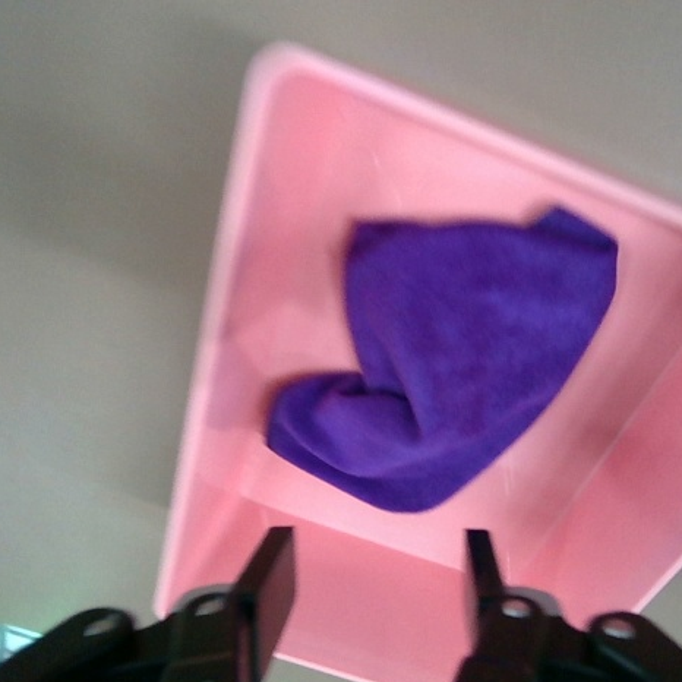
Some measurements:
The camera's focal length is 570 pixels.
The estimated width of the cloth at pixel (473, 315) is 13.1cm.
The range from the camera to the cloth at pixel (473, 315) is 29.5cm.
